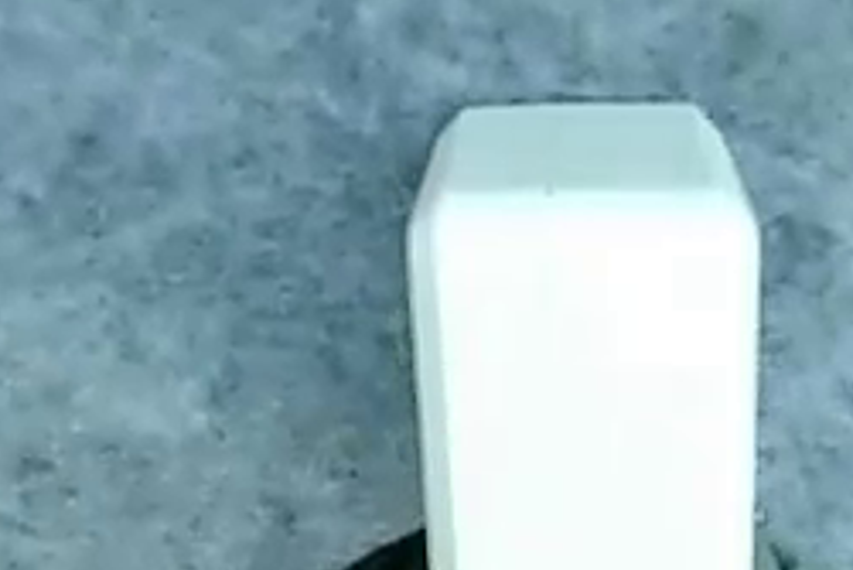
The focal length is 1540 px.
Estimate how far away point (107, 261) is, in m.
0.123
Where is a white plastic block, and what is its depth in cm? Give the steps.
Pixel: (585, 435)
Opposite edges: (424, 494), (752, 494)
Size in pixels = 752 − 424 = 328 px
True size ≈ 2.2 cm
Distance = focal length × true size / size in pixels = 1540 × 2.2 / 328 = 10.3 cm
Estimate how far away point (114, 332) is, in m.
0.126
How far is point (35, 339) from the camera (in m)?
0.126
